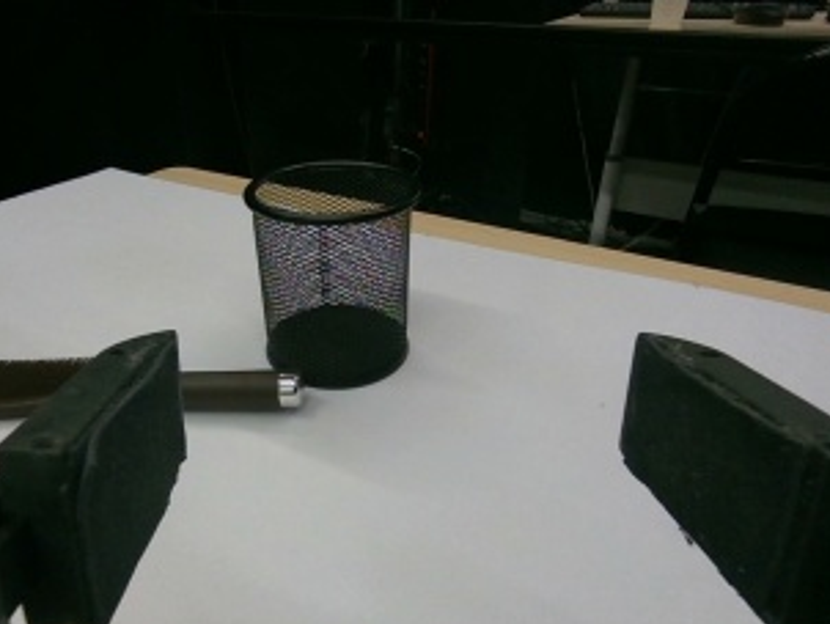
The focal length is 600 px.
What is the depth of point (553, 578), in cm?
21.8
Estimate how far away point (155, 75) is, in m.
1.47
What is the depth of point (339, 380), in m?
0.32
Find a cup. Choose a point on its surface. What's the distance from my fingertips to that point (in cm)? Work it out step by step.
Where the fingertips would meet: pixel (397, 363), depth ≈ 11.2 cm
Cup: pixel (353, 350), depth ≈ 31.0 cm
Ahead = object depth − fingertip depth = 31.0 − 11.2 = 19.8 cm
Right of the fingertips ≈ -0.7 cm
Down from the fingertips ≈ 0.5 cm
Straight-line distance = √(ahead² + right² + down²) = √(19.8² + (-0.7)² + 0.5²) = 19.8 cm
